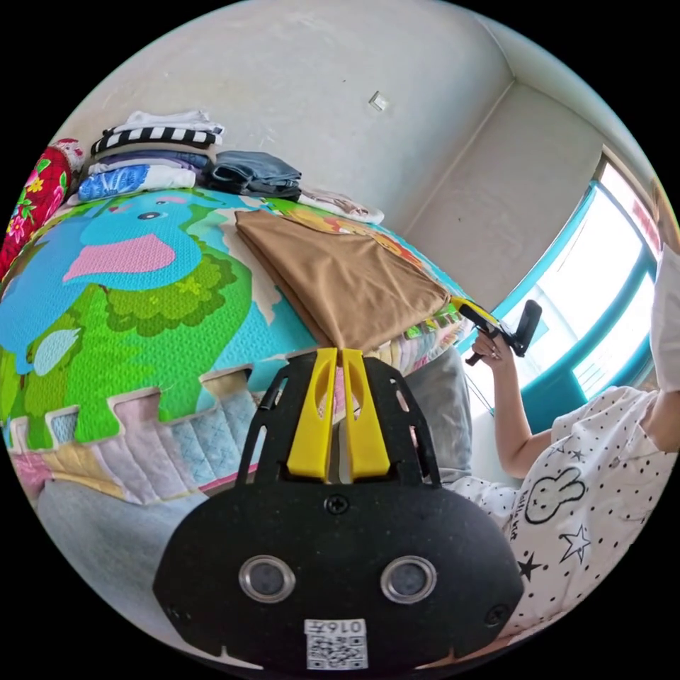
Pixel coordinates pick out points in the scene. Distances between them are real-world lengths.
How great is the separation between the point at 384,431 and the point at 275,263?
0.878 feet

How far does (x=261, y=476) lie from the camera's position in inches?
2.20

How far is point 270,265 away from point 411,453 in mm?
296

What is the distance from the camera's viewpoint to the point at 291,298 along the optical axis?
25.5 cm

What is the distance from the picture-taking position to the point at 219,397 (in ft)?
0.551

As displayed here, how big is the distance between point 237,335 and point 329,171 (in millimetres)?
1340

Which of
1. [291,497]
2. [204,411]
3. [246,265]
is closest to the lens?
[291,497]

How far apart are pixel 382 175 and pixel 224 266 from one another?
158.3cm

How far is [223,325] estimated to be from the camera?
19.1 centimetres

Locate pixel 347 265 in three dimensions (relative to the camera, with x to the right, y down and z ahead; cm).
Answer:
(1.1, -14.5, 34.1)

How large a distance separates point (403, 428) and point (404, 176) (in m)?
1.938

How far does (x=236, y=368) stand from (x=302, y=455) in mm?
146

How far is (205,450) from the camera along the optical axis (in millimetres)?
151

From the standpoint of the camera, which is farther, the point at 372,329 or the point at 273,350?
the point at 372,329

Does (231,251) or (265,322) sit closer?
(265,322)

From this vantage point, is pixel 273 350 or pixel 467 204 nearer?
pixel 273 350

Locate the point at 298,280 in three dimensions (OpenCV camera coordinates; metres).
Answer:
(-0.057, -0.087, 0.253)

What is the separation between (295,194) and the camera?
0.664 metres

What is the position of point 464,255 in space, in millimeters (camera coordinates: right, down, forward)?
(1187, -881, 1603)

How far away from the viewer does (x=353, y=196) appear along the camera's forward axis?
1232mm

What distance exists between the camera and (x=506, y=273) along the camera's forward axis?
137.5cm

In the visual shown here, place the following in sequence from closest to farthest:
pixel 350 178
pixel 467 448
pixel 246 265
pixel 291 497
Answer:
pixel 291 497
pixel 246 265
pixel 467 448
pixel 350 178

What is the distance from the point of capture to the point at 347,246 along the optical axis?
420 millimetres
